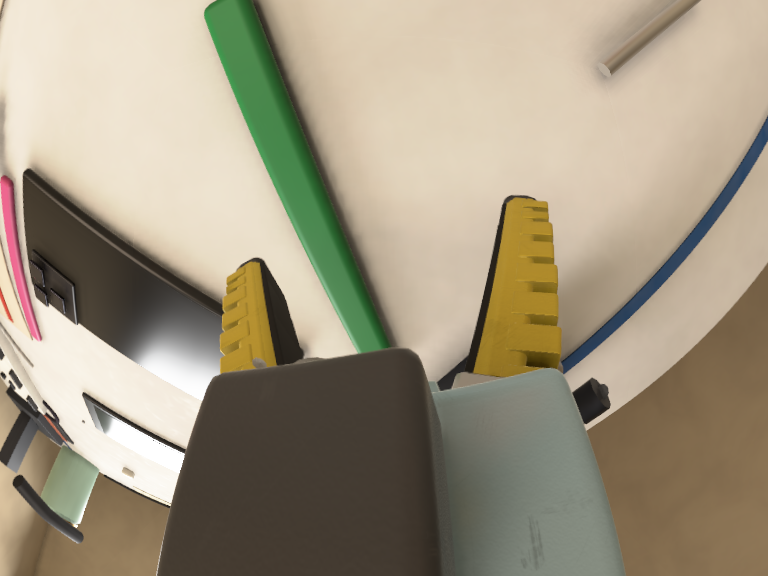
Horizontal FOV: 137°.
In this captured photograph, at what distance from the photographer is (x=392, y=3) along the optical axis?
5.56 inches

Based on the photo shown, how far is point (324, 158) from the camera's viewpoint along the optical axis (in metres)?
0.206

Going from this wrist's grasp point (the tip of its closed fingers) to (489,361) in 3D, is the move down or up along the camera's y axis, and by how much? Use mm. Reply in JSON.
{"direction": "down", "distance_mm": 33}

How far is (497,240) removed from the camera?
0.104m

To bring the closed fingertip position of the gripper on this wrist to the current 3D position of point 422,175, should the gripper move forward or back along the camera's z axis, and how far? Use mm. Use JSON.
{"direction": "forward", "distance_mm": 71}

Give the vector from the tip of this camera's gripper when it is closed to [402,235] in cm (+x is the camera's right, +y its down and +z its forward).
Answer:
(1.4, -2.4, 10.0)

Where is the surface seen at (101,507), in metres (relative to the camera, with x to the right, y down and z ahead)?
(-2.264, 1.759, 1.410)

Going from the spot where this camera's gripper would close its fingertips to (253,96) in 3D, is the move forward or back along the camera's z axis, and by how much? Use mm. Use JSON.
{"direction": "forward", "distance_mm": 21}

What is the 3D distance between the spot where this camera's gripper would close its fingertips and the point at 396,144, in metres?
0.099

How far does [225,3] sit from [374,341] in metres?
0.287

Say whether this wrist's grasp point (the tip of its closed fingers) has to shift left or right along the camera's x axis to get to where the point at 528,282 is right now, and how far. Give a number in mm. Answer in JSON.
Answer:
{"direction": "right", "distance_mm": 40}

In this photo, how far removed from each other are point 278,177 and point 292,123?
3.7 centimetres

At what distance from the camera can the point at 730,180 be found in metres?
0.176

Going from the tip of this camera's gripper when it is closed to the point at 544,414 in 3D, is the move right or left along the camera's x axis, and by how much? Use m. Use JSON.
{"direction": "right", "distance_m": 0.026}

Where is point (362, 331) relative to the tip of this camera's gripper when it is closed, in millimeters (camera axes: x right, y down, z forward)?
(-19, 54, 137)

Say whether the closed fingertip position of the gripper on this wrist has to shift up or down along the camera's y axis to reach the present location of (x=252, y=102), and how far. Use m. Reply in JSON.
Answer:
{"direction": "up", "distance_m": 0.099}

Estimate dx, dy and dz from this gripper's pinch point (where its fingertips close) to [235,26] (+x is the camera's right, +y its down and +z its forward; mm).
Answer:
(-89, -141, -9)

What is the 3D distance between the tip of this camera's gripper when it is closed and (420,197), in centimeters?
9.8

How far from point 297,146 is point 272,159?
0.019 metres

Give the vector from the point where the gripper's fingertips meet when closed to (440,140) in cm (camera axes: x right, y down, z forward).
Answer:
(3.8, -8.2, 5.5)
